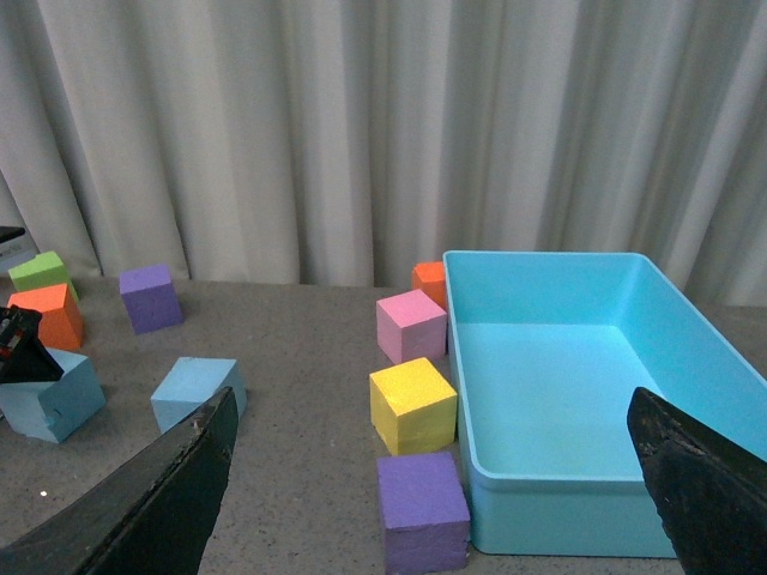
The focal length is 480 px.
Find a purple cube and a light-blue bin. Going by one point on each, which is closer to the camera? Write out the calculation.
Purple cube: pixel (424, 512), depth ≈ 31.9 cm
Light-blue bin: pixel (557, 334), depth ≈ 59.8 cm
Comparison: 31.9 < 59.8
Closer: purple cube
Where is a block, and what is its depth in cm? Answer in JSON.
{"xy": [43, 410], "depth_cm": 43.0}
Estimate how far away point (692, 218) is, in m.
0.643
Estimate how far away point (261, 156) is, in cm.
62.0
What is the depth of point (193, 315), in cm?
64.3
